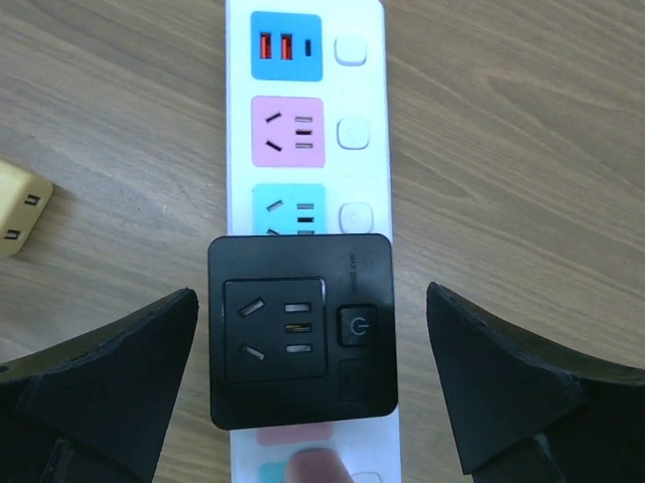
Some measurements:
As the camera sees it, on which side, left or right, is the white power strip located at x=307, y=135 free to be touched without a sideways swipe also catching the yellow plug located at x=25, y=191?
Right.
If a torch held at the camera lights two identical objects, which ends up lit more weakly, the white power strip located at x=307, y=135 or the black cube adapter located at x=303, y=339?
The white power strip.
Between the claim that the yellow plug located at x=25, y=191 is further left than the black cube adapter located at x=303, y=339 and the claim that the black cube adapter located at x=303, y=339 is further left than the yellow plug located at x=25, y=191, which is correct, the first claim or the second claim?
The first claim.
